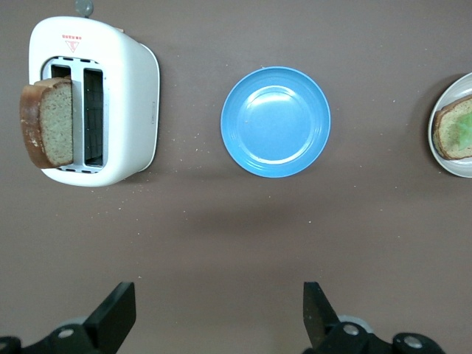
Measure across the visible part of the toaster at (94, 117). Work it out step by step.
Actual span ≈ 21.6 cm
Edges: (94, 20), (94, 186)
Span in pixels = 186 - 20 = 166 px
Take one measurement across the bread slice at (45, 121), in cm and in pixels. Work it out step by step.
Actual span ≈ 10.2 cm
Edges: (45, 80), (47, 167)
Span in pixels = sqrt((47 - 45)^2 + (167 - 80)^2) = 87 px
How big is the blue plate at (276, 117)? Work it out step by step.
Actual span ≈ 19.6 cm
Edges: (275, 67), (275, 177)
Span in pixels = 177 - 67 = 110 px
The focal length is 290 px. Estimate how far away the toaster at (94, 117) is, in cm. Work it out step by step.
Distance = focal length * actual span / span in pixels = 290 * 21.6 / 166 = 37.7 cm
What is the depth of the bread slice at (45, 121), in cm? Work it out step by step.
Distance = focal length * actual span / span in pixels = 290 * 10.2 / 87 = 34.0 cm
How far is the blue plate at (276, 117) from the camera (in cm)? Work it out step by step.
Distance = focal length * actual span / span in pixels = 290 * 19.6 / 110 = 51.7 cm
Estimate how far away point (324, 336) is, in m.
0.11
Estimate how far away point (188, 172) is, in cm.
56.1
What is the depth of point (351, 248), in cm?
60.1
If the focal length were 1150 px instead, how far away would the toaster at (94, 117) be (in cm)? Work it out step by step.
Distance = focal length * actual span / span in pixels = 1150 * 21.6 / 166 = 149.6 cm
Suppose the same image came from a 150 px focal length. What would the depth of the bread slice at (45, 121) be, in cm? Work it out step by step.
Distance = focal length * actual span / span in pixels = 150 * 10.2 / 87 = 17.6 cm
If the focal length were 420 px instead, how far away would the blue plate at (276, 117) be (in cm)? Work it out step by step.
Distance = focal length * actual span / span in pixels = 420 * 19.6 / 110 = 74.8 cm
